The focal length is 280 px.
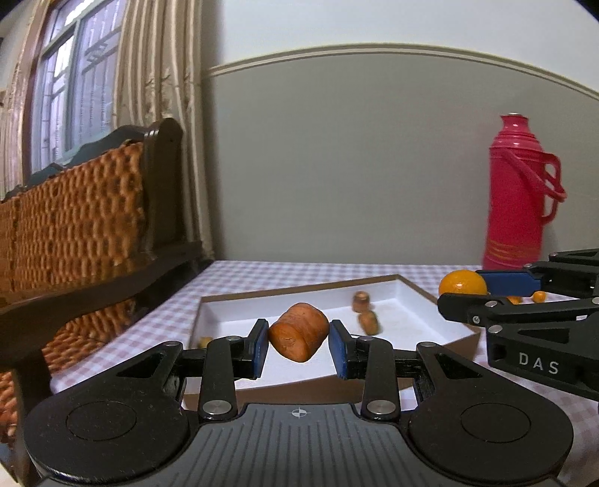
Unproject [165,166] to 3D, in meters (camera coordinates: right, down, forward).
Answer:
(-0.335, -0.228, 0.618)

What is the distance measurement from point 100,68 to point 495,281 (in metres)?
1.671

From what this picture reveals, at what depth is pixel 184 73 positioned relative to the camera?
61.4cm

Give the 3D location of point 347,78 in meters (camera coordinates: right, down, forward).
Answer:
(0.120, -0.443, 0.585)

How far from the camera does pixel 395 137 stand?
603 mm

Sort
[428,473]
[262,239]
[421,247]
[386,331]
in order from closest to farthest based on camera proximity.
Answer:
[428,473], [386,331], [421,247], [262,239]

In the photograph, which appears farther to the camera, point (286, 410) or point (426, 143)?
point (426, 143)

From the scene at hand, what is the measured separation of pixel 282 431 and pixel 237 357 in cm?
5.5

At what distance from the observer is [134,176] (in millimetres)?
579

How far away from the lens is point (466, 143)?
56.2 cm

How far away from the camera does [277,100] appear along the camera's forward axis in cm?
63.8

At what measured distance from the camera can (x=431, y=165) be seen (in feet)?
1.972

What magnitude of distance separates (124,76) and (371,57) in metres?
0.730

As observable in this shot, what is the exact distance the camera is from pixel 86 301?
1.117 feet

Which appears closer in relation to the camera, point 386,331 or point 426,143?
point 386,331

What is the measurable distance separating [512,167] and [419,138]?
240 millimetres

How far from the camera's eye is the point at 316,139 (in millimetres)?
648
